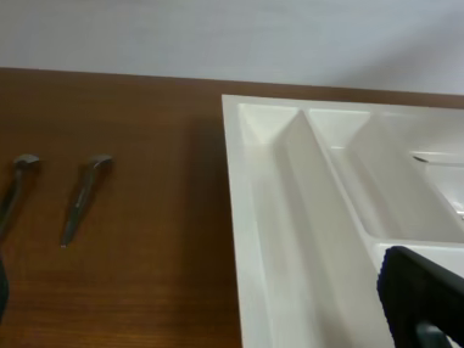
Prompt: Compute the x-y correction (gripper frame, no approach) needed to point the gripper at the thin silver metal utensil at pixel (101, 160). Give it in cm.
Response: Left: 10.1 centimeters and down: 14.1 centimeters.

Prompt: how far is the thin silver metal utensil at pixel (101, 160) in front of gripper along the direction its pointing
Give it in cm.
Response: 29.2 centimeters.

